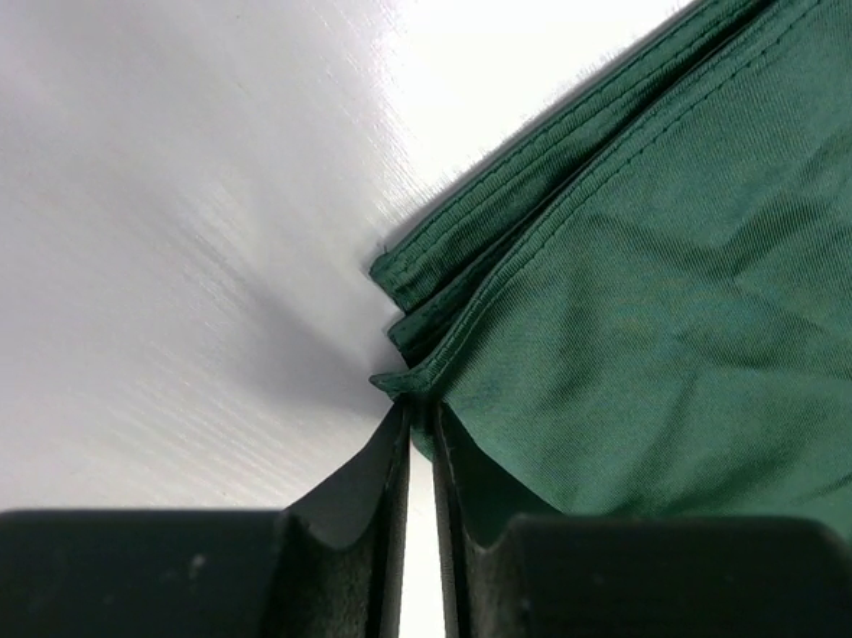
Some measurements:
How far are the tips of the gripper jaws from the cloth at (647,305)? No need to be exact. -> ~3 in
